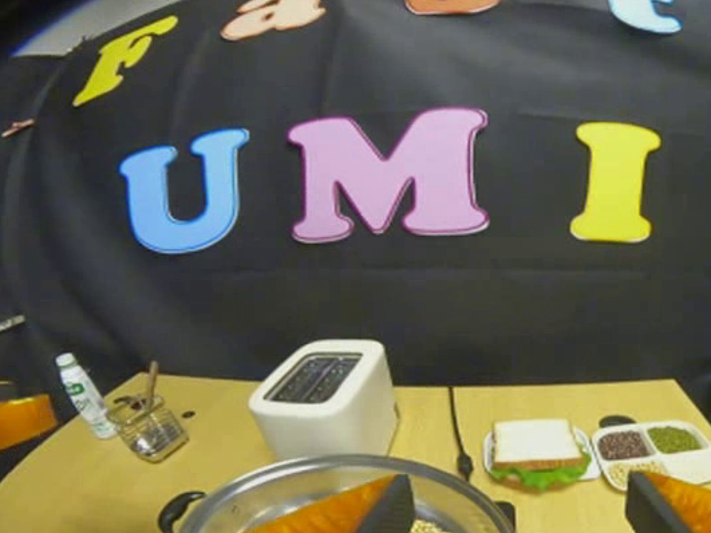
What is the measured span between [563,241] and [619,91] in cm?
34.2

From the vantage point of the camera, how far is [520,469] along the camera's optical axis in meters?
0.378

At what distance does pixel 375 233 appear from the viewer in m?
0.718

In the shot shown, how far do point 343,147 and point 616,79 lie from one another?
49.1 centimetres

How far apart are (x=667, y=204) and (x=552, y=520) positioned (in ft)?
2.053

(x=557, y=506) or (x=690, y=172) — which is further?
(x=690, y=172)

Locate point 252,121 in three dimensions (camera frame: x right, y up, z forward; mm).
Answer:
(-240, 333, 728)

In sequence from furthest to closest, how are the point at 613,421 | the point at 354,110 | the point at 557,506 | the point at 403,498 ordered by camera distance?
the point at 354,110, the point at 613,421, the point at 557,506, the point at 403,498

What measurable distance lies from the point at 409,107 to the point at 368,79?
0.106m

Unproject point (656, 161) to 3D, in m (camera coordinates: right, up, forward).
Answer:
(0.490, 0.245, 0.544)

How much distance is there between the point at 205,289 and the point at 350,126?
487mm

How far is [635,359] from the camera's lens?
0.649m

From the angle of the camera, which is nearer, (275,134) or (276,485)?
(276,485)

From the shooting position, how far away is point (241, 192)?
0.774m

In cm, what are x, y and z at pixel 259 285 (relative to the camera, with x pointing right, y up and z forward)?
(-20.5, -3.5, 82.1)

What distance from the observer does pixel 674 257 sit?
0.578 meters

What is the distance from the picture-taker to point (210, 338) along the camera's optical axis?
902mm

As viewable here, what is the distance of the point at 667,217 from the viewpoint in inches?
22.20

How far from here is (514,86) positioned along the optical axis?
1.907 ft

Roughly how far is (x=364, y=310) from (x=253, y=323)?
0.264m

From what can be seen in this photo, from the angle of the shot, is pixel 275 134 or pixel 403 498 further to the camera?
pixel 275 134

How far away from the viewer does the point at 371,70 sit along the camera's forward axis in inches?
25.15

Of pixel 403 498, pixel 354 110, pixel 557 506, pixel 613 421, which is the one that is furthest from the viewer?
pixel 354 110
